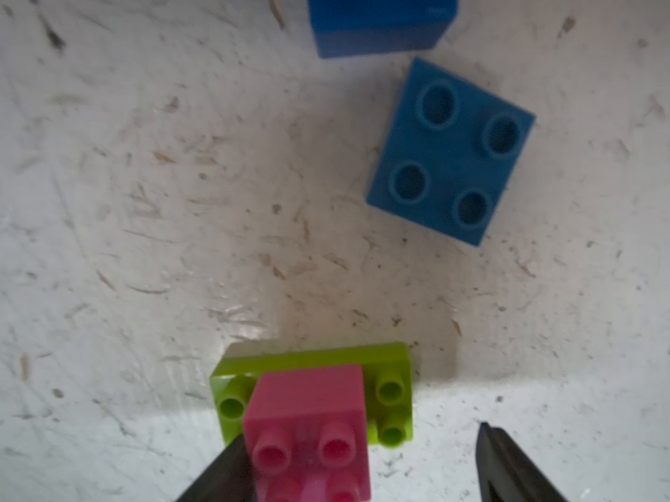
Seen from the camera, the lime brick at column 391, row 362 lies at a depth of 9.9 centimetres.
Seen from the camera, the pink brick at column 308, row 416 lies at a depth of 8.0 centimetres.
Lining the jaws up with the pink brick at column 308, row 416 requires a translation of 1.5 centimetres to the left and 2.2 centimetres up.
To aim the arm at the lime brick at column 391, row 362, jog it 0.7 centimetres to the right and 2.0 centimetres up.
